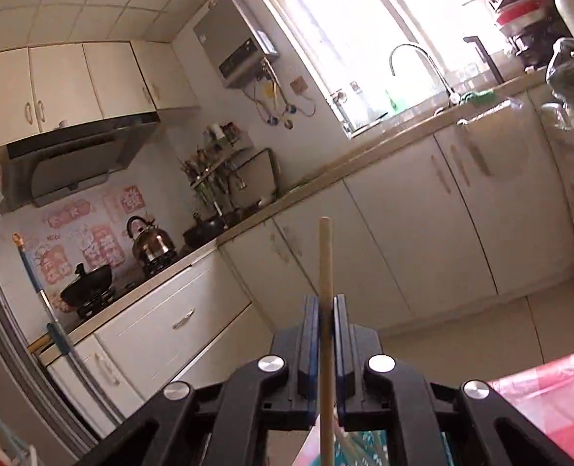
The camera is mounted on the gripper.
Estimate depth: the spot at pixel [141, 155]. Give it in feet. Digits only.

6.4

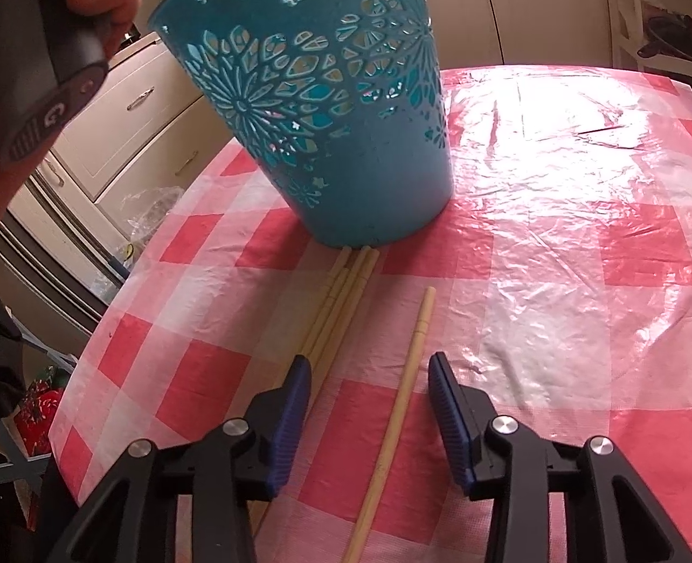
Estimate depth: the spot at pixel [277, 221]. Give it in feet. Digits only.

0.8

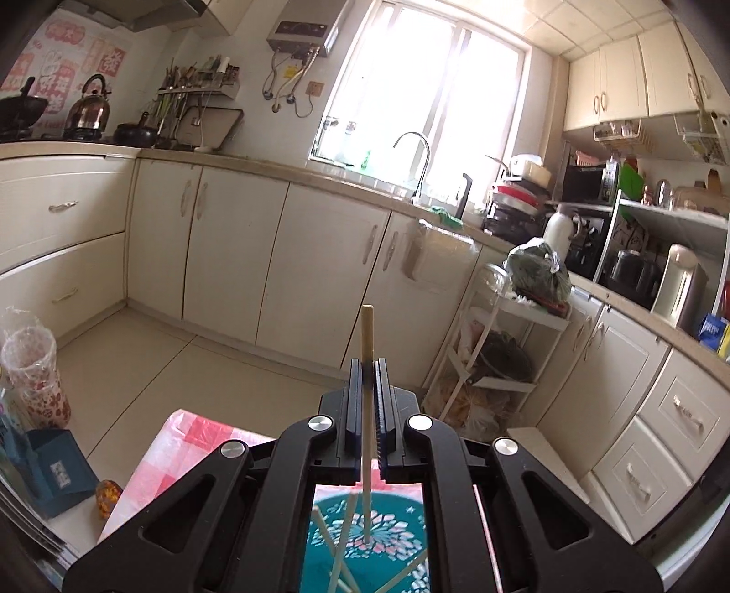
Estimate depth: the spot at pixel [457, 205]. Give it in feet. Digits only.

4.7

